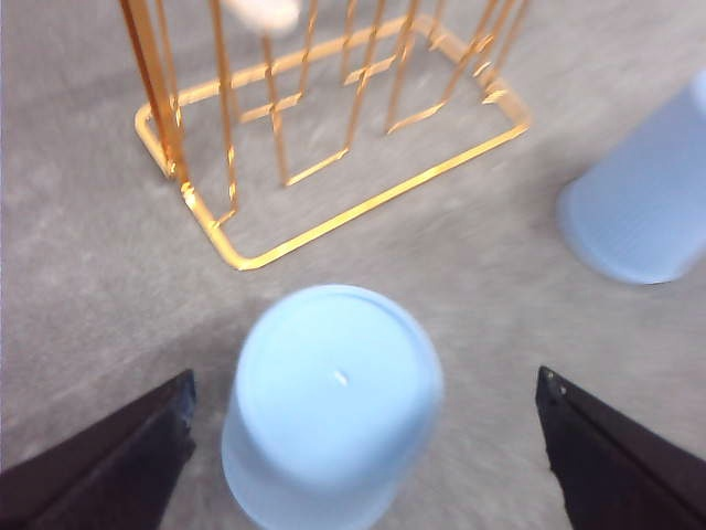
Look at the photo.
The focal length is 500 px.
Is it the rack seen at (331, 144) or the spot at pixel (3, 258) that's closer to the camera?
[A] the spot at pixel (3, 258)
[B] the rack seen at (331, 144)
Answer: [A] the spot at pixel (3, 258)
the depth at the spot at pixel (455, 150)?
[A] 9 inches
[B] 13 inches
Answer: [B] 13 inches
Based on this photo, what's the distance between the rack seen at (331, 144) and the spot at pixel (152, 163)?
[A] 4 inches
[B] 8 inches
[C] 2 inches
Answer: [A] 4 inches
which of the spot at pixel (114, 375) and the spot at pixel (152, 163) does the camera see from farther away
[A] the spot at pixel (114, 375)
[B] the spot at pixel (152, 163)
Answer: [B] the spot at pixel (152, 163)
